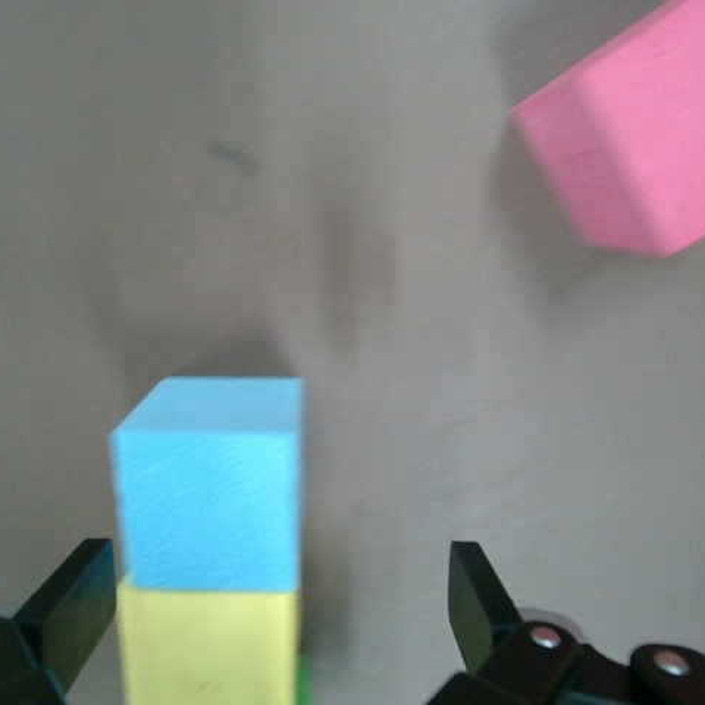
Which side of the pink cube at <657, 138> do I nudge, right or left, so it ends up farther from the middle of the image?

Left

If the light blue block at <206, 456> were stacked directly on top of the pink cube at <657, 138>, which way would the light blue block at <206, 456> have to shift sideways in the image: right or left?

Right

